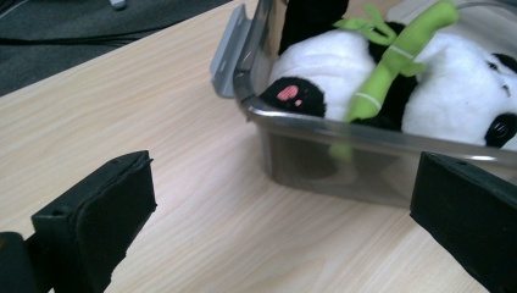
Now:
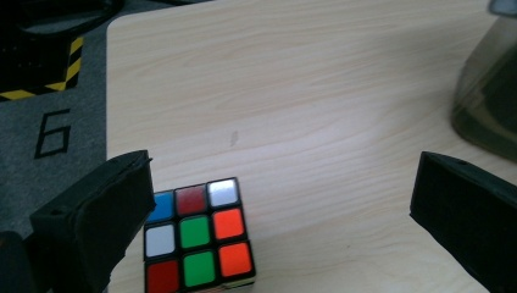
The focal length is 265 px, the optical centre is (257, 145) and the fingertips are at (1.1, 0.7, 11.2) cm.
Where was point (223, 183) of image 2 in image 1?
out of view
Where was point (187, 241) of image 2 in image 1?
out of view
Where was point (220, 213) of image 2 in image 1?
out of view
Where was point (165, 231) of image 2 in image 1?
out of view
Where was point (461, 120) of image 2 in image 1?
[270, 162]
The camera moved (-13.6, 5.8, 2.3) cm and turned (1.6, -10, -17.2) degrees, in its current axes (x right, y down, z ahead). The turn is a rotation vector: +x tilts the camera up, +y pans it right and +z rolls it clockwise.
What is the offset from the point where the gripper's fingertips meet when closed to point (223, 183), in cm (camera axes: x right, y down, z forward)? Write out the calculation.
Same point in image 1: out of view, so can't triangulate
Depth ≈ 15.4 cm
Right of the camera = (x − centre x) × depth ÷ focal length = (223 − 257) × 15.4 ÷ 265 = -2.0 cm
Down from the camera = (y − centre y) × depth ÷ focal length = (183 − 145) × 15.4 ÷ 265 = 2.2 cm
From the fingertips = (right, down, depth) − fingertips = (-2.0, 2.2, 15.4) − (1.1, 0.7, 11.2) = (-3.1, 1.5, 4.2) cm
Would closing now pinch that exact spot? no
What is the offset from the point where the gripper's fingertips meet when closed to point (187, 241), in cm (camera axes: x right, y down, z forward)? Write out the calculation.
Same point in image 1: out of view, so can't triangulate
Depth ≈ 13.8 cm
Right of the camera = (x − centre x) × depth ÷ focal length = (187 − 257) × 13.8 ÷ 265 = -3.6 cm
Down from the camera = (y − centre y) × depth ÷ focal length = (241 − 145) × 13.8 ÷ 265 = 5.0 cm
From the fingertips = (right, down, depth) − fingertips = (-3.6, 5.0, 13.8) − (1.1, 0.7, 11.2) = (-4.7, 4.3, 2.6) cm
Would closing now pinch that exact spot? no
